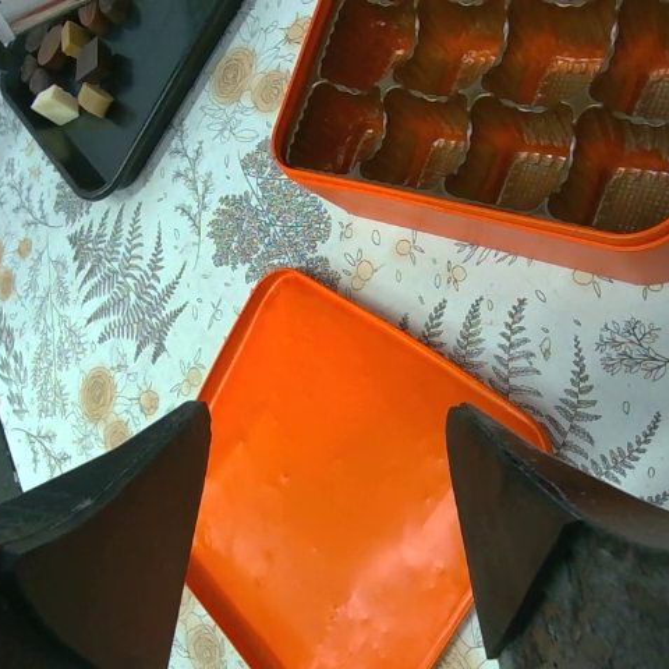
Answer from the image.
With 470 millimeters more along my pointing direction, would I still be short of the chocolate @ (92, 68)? No
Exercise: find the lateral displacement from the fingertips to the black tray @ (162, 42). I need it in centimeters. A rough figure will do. Left by 12 centimeters
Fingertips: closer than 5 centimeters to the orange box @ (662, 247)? No
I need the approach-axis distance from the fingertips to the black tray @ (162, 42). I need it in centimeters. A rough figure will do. Roughly 37 centimeters
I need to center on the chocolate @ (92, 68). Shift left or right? Left
